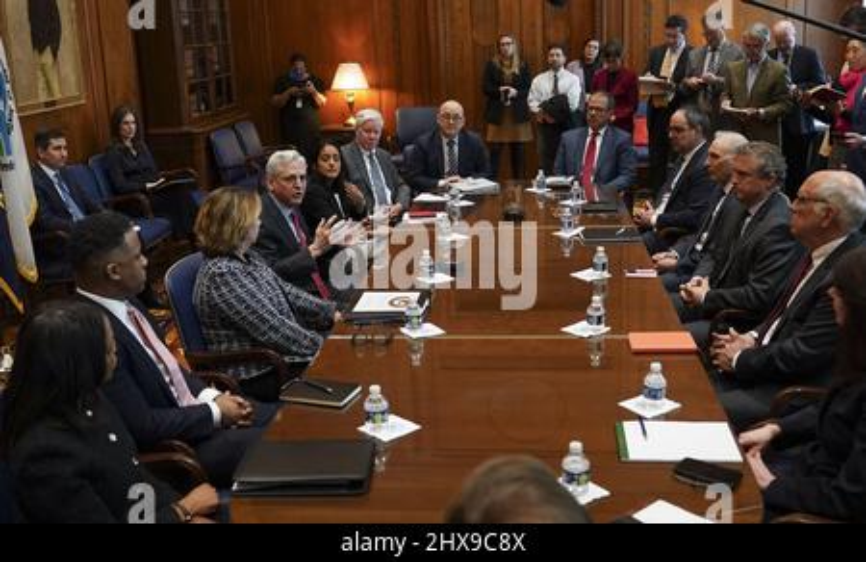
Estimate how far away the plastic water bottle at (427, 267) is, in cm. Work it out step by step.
Edges: (428, 249), (424, 281)
True size across the line of sight: about 13.8 cm
Size in the image = sqrt((428 - 424)^2 + (281 - 249)^2) = 32 px
Focal length: about 960 px
Distance = focal length * true size / size in the image = 960 * 13.8 / 32 = 414.0 cm
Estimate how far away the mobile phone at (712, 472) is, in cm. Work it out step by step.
Edges: (673, 468), (741, 481)
True size across the line of sight: about 15.9 cm
Size in the image = sqrt((741 - 673)^2 + (481 - 468)^2) = 69 px
Distance = focal length * true size / size in the image = 960 * 15.9 / 69 = 221.2 cm
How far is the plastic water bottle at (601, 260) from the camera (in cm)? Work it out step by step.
Edges: (600, 245), (600, 273)
True size across the line of sight: about 11.8 cm
Size in the image = 273 - 245 = 28 px
Distance = focal length * true size / size in the image = 960 * 11.8 / 28 = 404.6 cm
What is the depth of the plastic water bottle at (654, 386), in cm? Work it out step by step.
Edges: (657, 361), (654, 405)
True size across the line of sight: about 12.3 cm
Size in the image = sqrt((657 - 654)^2 + (405 - 361)^2) = 44 px
Distance = focal length * true size / size in the image = 960 * 12.3 / 44 = 268.4 cm
